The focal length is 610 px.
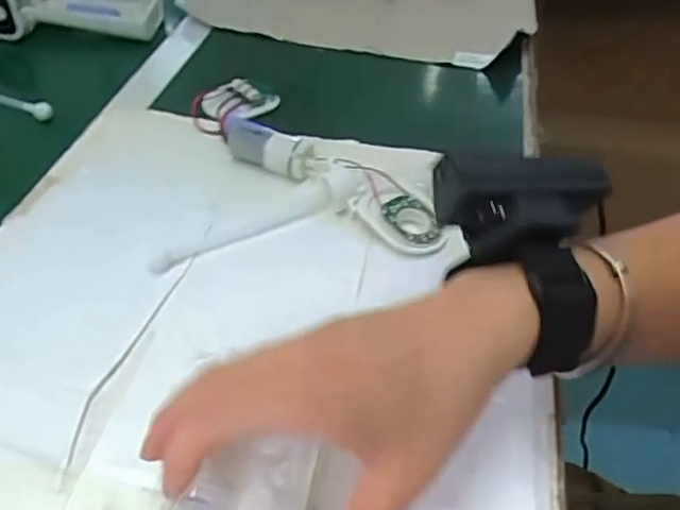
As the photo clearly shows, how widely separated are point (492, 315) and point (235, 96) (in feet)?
1.068

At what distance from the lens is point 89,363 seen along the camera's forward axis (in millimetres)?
315

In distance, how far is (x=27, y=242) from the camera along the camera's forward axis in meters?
0.370

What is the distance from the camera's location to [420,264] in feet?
1.233

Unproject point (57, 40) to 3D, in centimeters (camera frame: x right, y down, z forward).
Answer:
(-28.7, -21.7, 62.0)

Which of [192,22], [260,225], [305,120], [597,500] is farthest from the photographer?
[305,120]

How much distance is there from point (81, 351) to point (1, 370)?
3.7 cm

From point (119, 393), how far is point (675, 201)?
3.923 feet

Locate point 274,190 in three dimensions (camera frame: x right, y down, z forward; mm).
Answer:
(-45, -44, 420)

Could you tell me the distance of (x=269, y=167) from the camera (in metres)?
0.429

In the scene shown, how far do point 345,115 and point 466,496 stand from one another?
1.586ft

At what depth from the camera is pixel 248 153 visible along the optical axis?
43.4 centimetres

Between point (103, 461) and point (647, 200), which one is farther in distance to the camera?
point (647, 200)

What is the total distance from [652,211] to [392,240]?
1.026m

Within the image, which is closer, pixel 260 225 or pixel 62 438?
pixel 62 438

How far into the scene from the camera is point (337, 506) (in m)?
0.264

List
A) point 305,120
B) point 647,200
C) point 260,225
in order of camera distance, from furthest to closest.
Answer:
point 647,200 > point 305,120 > point 260,225

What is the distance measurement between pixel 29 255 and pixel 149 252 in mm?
68

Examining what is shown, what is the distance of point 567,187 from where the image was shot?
0.826ft

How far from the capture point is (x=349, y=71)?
23.73 inches

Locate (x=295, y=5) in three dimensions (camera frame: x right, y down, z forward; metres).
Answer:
(-0.050, -0.282, 0.691)

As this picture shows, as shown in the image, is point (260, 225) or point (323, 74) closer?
point (260, 225)

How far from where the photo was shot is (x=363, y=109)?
0.652 m
